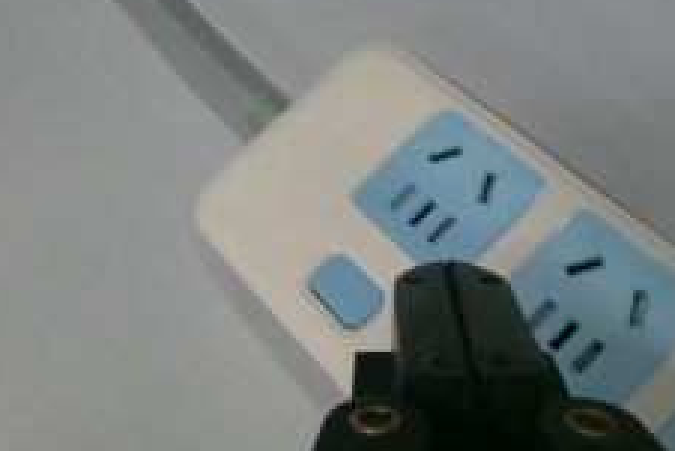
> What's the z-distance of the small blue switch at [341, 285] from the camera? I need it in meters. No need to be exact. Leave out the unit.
0.15
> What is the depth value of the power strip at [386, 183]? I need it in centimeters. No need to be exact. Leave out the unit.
15
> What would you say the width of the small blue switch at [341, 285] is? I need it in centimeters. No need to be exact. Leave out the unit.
1
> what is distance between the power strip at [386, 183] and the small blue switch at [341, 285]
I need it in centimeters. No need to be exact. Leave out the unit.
3
